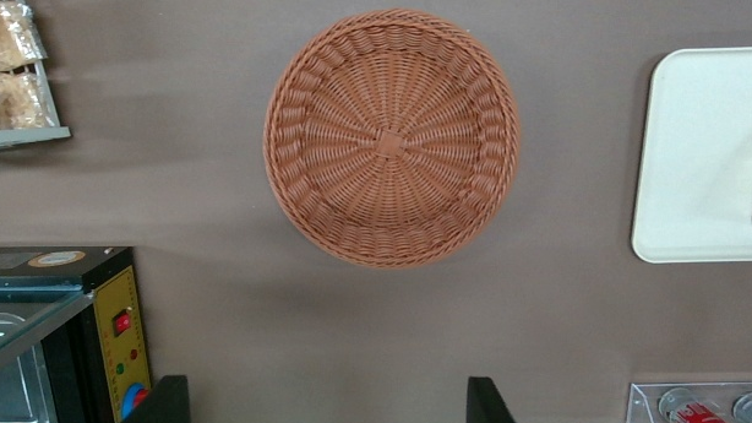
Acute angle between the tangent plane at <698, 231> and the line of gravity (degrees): 90
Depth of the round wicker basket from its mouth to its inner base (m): 0.046
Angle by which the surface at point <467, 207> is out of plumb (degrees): 42
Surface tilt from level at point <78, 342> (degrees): 55
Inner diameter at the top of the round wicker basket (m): 0.273
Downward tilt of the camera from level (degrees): 77
